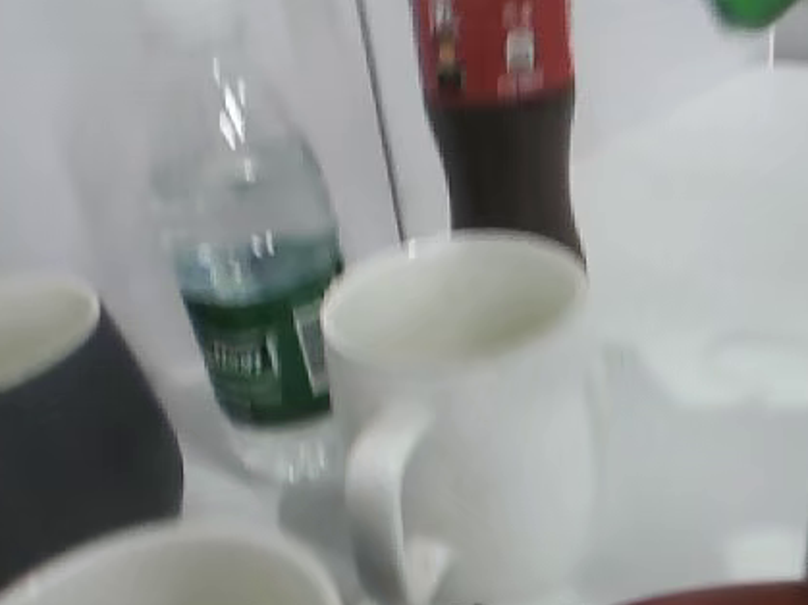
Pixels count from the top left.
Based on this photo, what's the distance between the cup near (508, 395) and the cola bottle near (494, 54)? About 15.2 centimeters apart.
